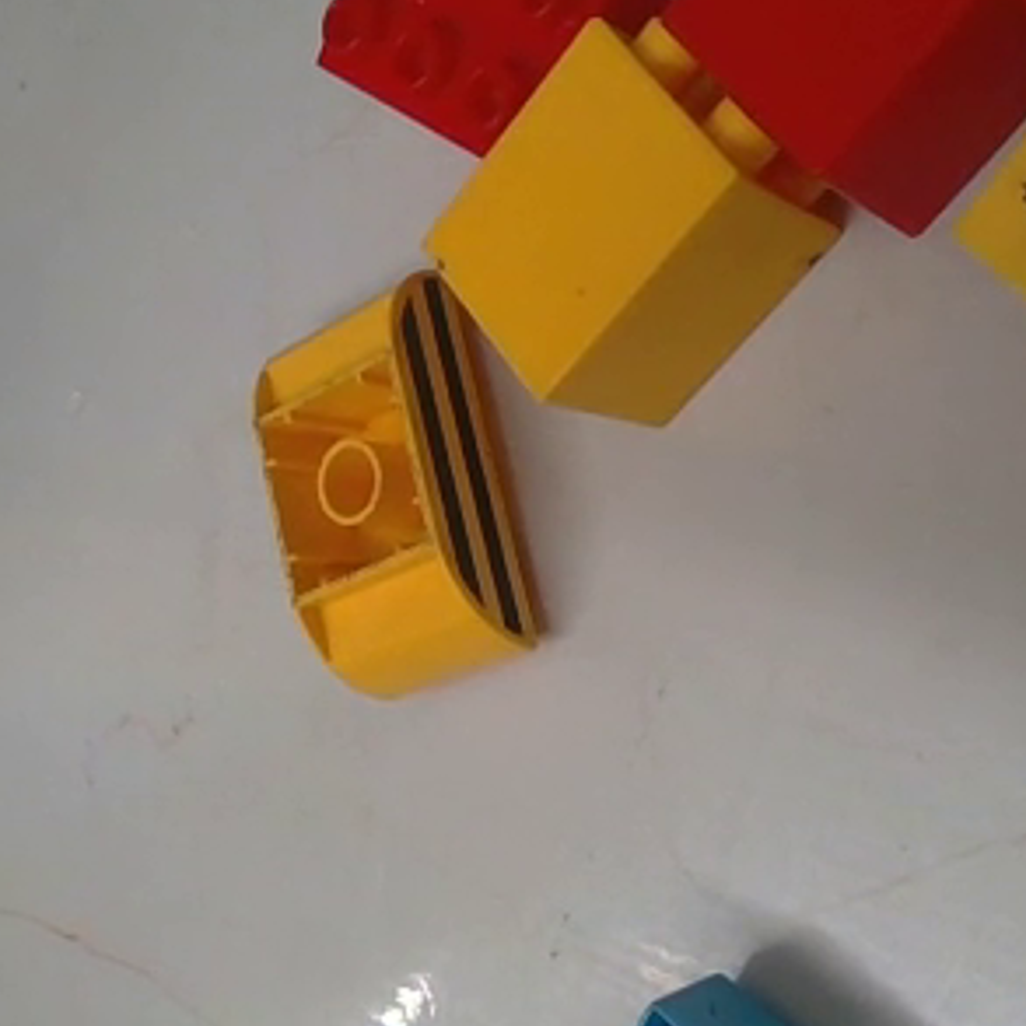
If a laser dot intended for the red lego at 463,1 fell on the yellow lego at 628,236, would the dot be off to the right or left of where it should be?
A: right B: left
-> A
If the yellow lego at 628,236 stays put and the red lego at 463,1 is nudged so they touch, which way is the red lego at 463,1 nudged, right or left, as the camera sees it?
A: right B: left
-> A
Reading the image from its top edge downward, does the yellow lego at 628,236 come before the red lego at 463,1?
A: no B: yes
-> A
